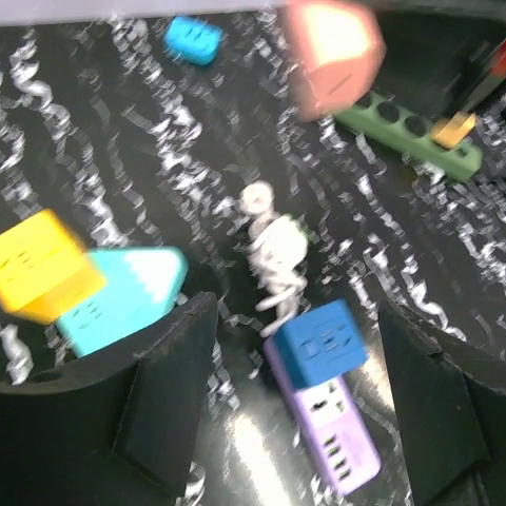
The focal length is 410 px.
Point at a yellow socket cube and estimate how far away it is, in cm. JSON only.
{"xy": [39, 273], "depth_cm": 30.6}
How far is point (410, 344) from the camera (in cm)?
11.0
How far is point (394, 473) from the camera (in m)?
0.412
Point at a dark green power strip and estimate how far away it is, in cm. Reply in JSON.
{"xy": [383, 120], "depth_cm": 57.5}
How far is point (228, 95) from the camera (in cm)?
55.2
